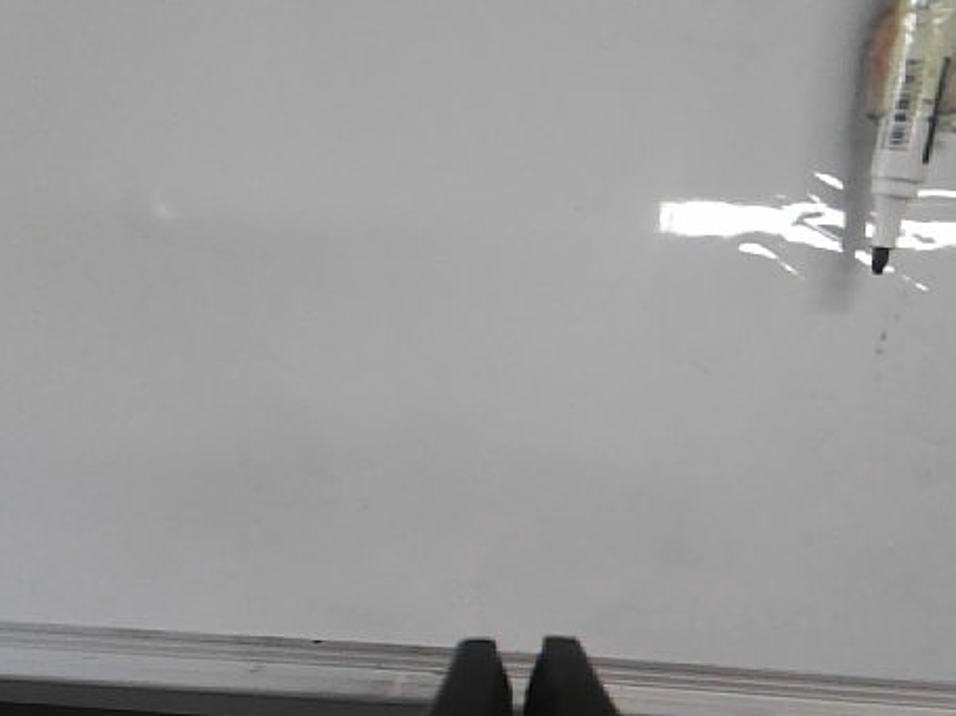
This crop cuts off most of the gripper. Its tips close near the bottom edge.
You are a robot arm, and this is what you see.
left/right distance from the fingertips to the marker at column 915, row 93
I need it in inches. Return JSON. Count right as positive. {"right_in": 4.2}
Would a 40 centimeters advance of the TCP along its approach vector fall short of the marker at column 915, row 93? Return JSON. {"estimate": false}
